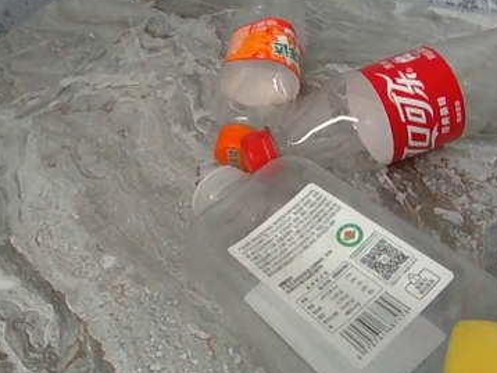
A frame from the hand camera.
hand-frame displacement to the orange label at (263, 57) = 6 centimetres to the right, 3 centimetres down, 30 centimetres forward
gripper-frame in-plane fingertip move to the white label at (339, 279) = 7 centimetres to the right, 9 centimetres down
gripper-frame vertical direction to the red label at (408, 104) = down
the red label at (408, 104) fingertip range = 26 centimetres
